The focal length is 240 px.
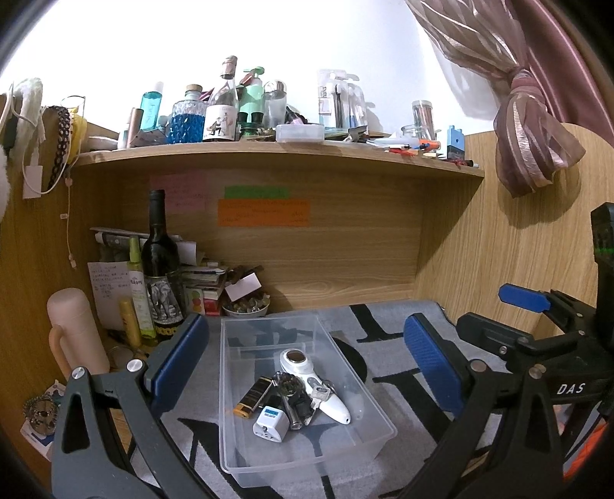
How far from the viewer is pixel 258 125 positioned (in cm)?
35.8

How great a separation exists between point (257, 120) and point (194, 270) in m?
0.304

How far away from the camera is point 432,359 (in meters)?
0.079

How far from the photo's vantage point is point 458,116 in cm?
44.8

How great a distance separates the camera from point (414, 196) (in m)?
0.578

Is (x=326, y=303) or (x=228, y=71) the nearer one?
(x=228, y=71)

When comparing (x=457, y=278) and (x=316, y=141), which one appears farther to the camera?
(x=457, y=278)

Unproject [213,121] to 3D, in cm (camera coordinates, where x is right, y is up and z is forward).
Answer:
(-13.9, 18.8, 29.3)

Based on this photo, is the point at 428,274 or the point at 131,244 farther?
the point at 428,274

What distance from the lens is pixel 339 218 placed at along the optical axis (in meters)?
0.557

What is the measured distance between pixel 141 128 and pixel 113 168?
92 mm

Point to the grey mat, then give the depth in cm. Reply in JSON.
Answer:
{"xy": [384, 330], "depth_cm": 46.7}

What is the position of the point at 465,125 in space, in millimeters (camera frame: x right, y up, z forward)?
(395, 308, 430)

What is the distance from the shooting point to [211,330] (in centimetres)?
41.5

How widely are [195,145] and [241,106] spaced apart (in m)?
0.198

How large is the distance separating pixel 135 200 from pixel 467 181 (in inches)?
29.92

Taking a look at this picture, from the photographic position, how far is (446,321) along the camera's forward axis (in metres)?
0.474

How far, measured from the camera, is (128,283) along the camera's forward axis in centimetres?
34.9
